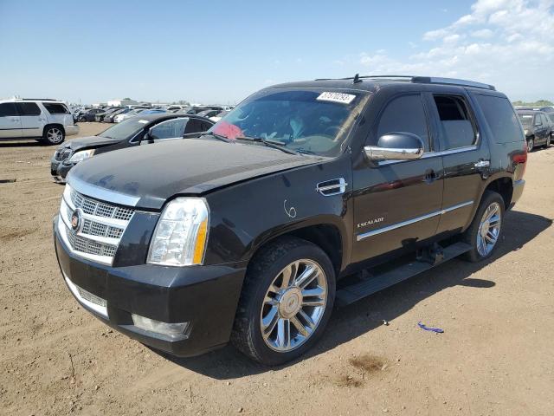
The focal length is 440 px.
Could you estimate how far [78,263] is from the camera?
9.01 ft

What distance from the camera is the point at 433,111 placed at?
415 centimetres

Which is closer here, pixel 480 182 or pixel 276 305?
pixel 276 305

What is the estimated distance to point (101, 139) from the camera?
9141mm

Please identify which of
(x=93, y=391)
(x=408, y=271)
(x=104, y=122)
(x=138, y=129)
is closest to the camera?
(x=93, y=391)

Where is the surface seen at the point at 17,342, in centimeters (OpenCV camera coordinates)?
(-188, 98, 321)

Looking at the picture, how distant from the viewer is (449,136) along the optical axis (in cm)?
429

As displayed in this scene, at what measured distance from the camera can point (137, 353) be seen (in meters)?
3.13

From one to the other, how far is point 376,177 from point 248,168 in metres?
1.09

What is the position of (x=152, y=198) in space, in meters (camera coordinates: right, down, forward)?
(-0.71, -0.06, 2.52)

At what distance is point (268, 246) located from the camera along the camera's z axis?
288 centimetres

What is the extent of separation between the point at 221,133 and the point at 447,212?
231cm

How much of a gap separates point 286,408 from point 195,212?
4.18 feet

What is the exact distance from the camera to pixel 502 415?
8.60 ft

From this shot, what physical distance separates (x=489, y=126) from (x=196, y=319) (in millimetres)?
4023

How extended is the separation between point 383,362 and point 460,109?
111 inches

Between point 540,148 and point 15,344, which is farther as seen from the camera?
point 540,148

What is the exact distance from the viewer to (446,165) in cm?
414

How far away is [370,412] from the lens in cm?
261

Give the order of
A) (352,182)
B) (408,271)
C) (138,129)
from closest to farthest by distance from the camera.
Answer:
(352,182)
(408,271)
(138,129)

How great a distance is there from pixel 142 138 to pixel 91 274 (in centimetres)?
681

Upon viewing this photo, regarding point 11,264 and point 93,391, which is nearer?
point 93,391

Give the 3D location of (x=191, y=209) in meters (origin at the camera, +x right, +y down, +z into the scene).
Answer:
(-0.48, 0.01, 2.50)
